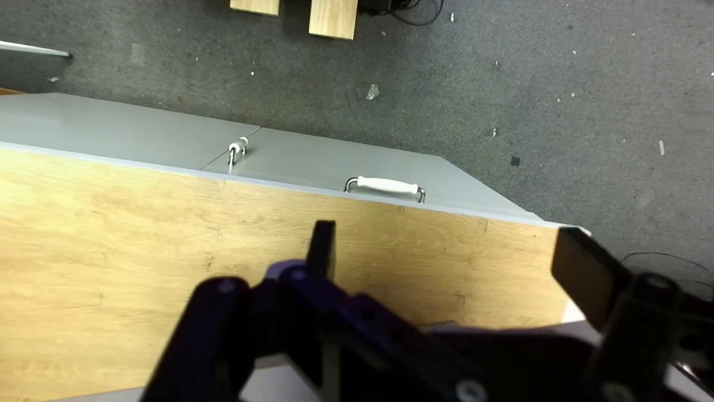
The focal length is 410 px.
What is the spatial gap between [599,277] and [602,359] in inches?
2.28

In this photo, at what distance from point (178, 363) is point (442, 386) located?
0.05m

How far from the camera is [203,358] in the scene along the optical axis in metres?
0.08

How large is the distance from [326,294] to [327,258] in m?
0.03

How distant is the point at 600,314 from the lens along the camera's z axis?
0.13m

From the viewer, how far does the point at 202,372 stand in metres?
0.07

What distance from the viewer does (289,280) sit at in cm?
10.9

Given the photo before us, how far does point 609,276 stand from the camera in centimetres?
12.8

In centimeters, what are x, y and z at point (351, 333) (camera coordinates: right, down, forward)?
(-0.2, 2.8, 8.7)

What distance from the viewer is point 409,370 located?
7.4 cm

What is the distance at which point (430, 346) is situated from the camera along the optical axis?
7.8cm

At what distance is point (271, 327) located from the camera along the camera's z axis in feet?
0.36

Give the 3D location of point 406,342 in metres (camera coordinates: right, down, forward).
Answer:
(0.009, 0.027, 0.080)

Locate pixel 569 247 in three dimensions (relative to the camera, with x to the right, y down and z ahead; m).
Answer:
(0.078, 0.017, 0.153)

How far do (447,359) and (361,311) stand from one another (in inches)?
0.93

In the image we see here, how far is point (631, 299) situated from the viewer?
114mm
